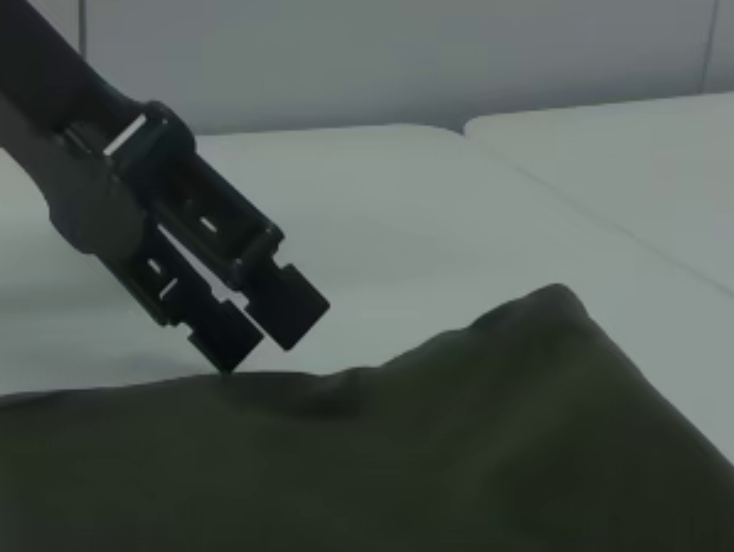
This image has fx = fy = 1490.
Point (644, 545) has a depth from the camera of 442 millimetres.
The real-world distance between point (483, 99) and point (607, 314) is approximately 313 millimetres.
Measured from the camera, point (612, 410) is 524 millimetres away.
